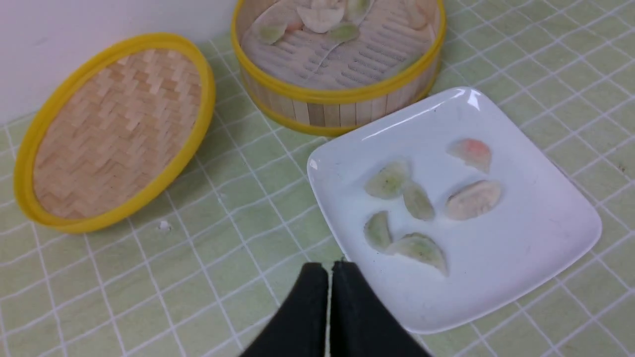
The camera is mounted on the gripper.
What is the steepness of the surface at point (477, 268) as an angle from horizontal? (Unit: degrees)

2

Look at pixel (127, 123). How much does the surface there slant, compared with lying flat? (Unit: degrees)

17

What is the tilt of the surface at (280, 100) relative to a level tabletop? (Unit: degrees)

89

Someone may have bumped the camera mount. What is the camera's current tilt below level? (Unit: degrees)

57

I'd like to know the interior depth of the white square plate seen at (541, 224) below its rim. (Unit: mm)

18

